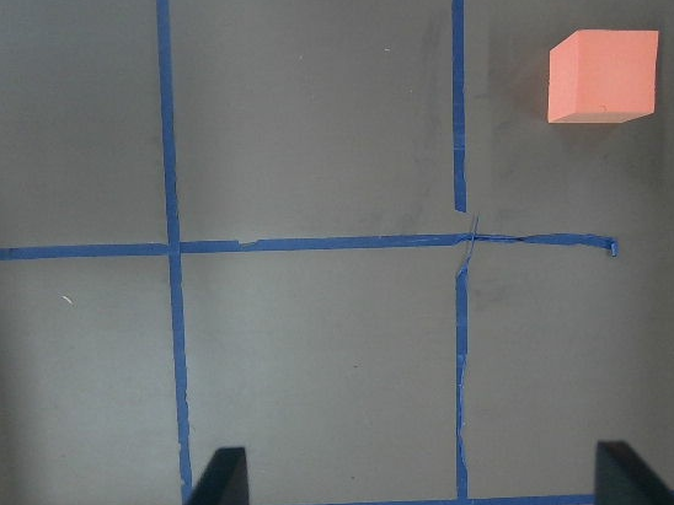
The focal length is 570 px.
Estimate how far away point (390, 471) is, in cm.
50.3
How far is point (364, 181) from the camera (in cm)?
47.9
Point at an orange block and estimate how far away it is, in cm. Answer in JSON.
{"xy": [603, 69], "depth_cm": 41.8}
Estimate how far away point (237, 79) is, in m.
0.469
